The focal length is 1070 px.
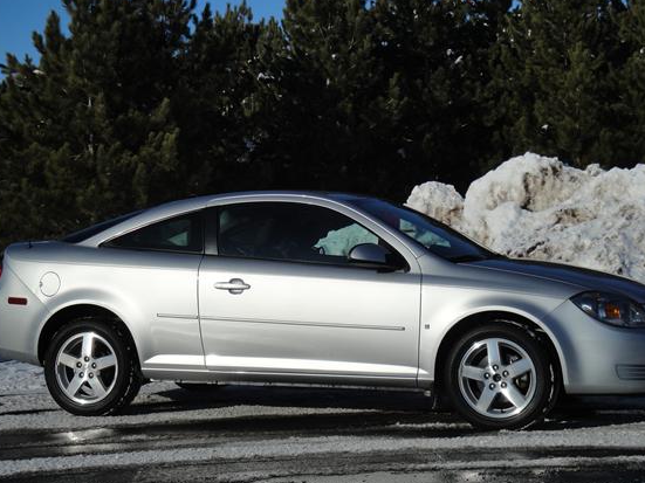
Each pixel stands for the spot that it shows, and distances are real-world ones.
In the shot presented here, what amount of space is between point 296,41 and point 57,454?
102 ft

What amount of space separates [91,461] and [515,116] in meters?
32.1

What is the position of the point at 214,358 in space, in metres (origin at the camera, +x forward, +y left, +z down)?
(6.94, 0.70, 0.76)

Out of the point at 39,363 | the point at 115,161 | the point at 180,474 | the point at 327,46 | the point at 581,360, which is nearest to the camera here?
the point at 180,474

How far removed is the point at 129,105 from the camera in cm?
3224

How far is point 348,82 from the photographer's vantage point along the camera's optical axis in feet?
115

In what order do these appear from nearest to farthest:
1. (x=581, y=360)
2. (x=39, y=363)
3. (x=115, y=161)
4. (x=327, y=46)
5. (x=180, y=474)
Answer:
(x=180, y=474) < (x=581, y=360) < (x=39, y=363) < (x=115, y=161) < (x=327, y=46)

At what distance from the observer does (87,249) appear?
7.42m

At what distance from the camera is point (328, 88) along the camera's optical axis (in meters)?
35.3

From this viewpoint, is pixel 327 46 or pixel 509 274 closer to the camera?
pixel 509 274

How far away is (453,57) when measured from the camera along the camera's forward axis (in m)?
38.2

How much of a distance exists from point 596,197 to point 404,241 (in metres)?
9.77

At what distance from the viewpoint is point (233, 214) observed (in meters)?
7.20

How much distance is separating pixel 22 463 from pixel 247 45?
3301 cm

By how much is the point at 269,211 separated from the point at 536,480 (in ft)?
9.59

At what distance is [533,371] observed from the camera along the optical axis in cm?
631

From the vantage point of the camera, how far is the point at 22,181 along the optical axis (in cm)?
3086

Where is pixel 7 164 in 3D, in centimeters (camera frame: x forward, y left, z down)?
(3183, 935, -229)

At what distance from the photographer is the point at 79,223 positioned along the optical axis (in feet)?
101

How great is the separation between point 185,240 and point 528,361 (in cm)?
244

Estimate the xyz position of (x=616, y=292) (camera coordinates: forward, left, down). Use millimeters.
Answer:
(6438, -1781, 312)

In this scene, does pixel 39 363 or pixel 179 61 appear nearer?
pixel 39 363

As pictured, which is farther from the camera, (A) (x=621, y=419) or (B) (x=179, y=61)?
(B) (x=179, y=61)
